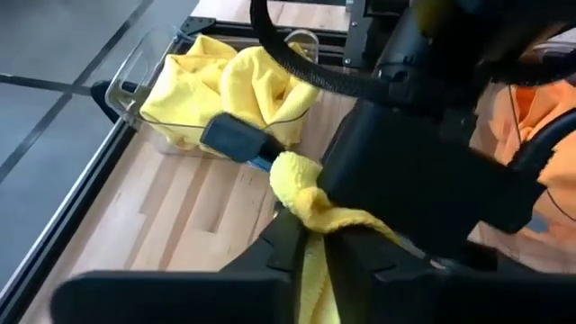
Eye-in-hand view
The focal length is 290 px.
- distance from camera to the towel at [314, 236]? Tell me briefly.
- Somewhere near 3.7 inches.
